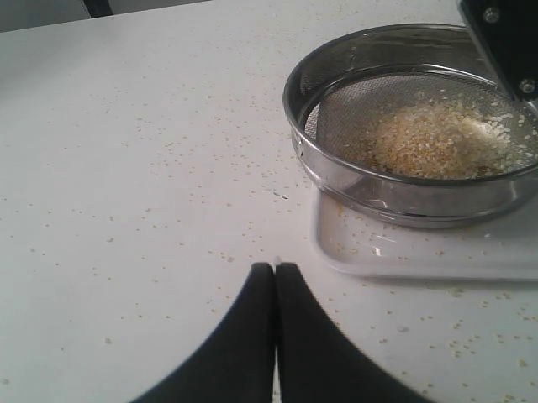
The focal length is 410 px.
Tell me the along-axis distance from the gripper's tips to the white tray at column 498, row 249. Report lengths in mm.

131

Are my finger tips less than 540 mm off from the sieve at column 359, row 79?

Yes.

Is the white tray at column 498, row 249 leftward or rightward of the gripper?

right

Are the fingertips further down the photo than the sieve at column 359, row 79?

Yes.

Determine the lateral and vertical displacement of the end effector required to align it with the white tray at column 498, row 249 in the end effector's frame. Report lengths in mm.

143 to the right; 60 down

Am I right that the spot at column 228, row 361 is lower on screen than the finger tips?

Yes.

